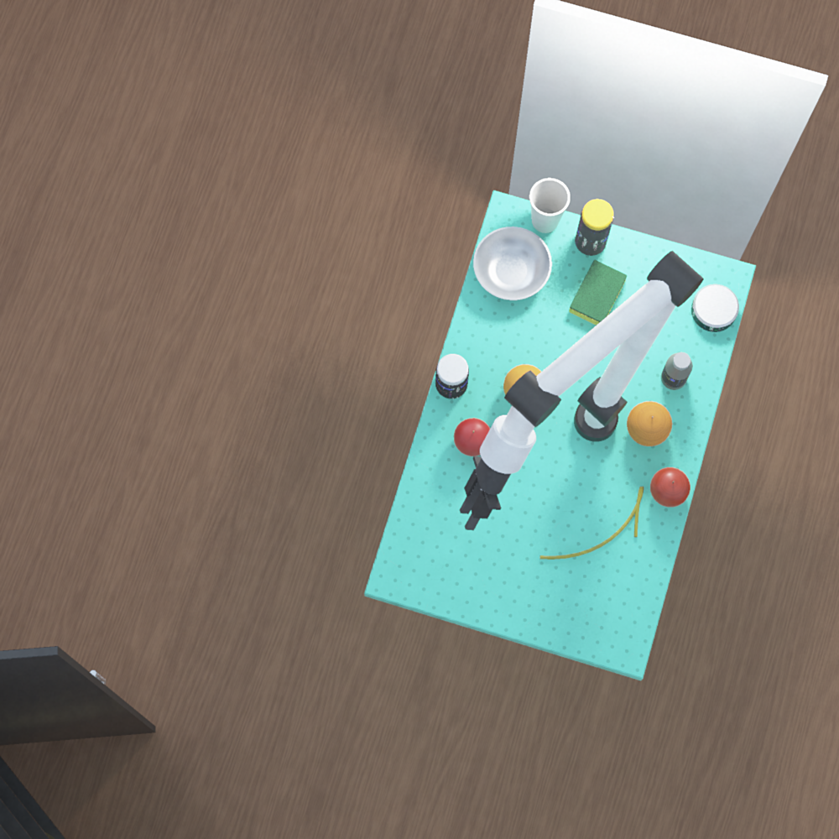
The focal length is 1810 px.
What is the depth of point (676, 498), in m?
3.215
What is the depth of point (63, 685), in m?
3.103
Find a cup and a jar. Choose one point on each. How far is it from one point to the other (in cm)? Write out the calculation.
Cup: pixel (548, 204), depth ≈ 340.5 cm
Jar: pixel (451, 376), depth ≈ 323.2 cm
Offset across the image ≈ 37.6 cm
Depth offset = 340.5 - 323.2 = 17.3 cm
Straight-line distance = sqrt(offset across the image^2 + depth offset^2) = sqrt(37.6^2 + 17.3^2) = 41.4 cm
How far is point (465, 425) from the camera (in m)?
3.246
